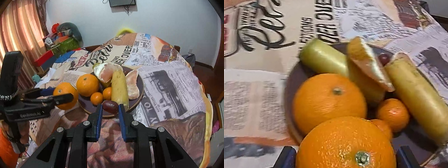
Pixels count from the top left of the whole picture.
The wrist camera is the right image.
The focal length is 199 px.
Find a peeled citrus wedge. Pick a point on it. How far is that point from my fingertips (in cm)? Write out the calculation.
Where the fingertips would meet: at (347, 151), depth ~ 13.1 cm
Peeled citrus wedge: at (367, 63), depth ~ 17.7 cm
Forward = object depth - fingertip depth = 17.7 - 13.1 = 4.6 cm
Right of the fingertips ~ 1.8 cm
Down from the fingertips ~ -6.7 cm
Distance = sqrt(forward**2 + right**2 + down**2) = sqrt(4.6**2 + 1.8**2 + (-6.7)**2) = 8.3 cm
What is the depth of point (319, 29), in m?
0.35
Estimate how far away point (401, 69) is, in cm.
20.2
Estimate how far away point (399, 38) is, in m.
0.35
